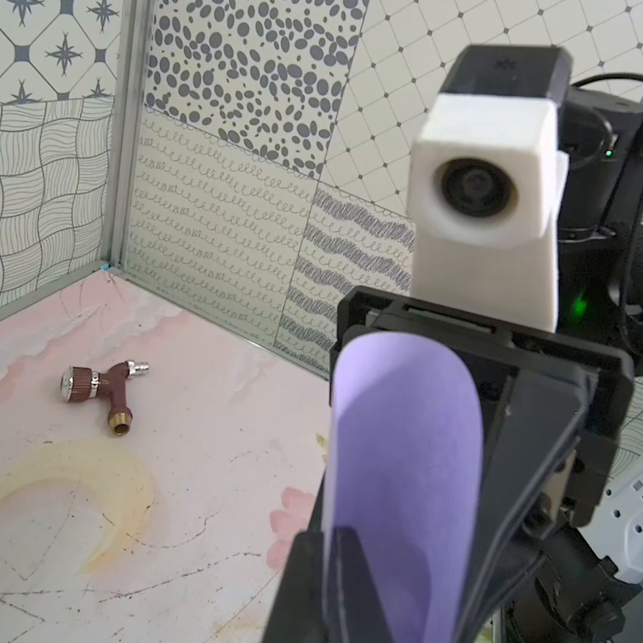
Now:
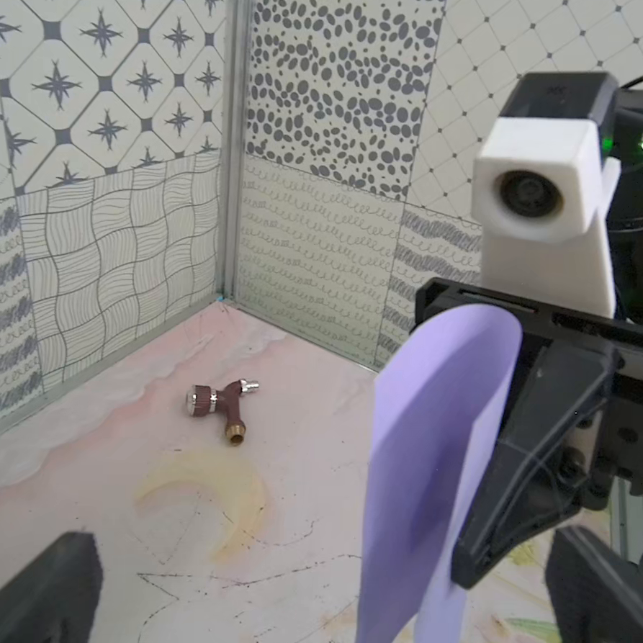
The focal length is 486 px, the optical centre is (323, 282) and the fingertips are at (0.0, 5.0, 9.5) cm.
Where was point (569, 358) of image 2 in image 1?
[538, 390]
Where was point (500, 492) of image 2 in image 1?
[481, 561]
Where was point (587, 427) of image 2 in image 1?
[561, 470]
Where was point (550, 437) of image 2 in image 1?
[529, 490]
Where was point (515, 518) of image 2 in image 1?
[490, 590]
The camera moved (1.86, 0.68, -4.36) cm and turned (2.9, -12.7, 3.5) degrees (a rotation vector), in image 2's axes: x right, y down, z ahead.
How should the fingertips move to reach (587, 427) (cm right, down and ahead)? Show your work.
Same point in image 1: (561, 470)
Lens distortion: small
Corrected for the turn = (561, 470) rotated by (-2.9, 12.7, -3.5) degrees = (736, 510)
Shift in x = 736 - 587 = 149 px
Pixels from centre = 736 - 323 = 413 px
Depth = (focal length * move right - pixels from centre * move ahead) / shift = (486 * 1.86 - 413 * (-4.36)) / 149 = (903.96 - (-1800.68)) / 149 = 2704.64 / 149 = 18.2 cm
Right of the camera: about 10.0 cm
Down from the camera: about 5.0 cm
From the fingertips = (right, down, depth) - fingertips = (10.0, 5.0, 18.2) - (0.0, 5.0, 9.5) = (10.0, 0.0, 8.7) cm
Would closing now pinch that exact spot? no
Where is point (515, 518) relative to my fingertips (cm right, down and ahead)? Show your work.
Same point in image 1: (490, 590)
Lens distortion: small
Corrected for the turn = (490, 590) rotated by (-2.9, 12.7, -3.5) degrees = (655, 649)
Shift in x = 655 - 515 = 140 px
Pixels from centre = 655 - 323 = 332 px
Depth = (focal length * move right - pixels from centre * move ahead) / shift = (486 * 1.86 - 332 * (-4.36)) / 140 = (903.96 - (-1447.52)) / 140 = 2351.48 / 140 = 16.8 cm
Right of the camera: about 6.7 cm
Down from the camera: about 7.7 cm
From the fingertips = (right, down, depth) - fingertips = (6.7, 7.7, 16.8) - (0.0, 5.0, 9.5) = (6.7, 2.7, 7.3) cm
Would closing now pinch that exact spot? no
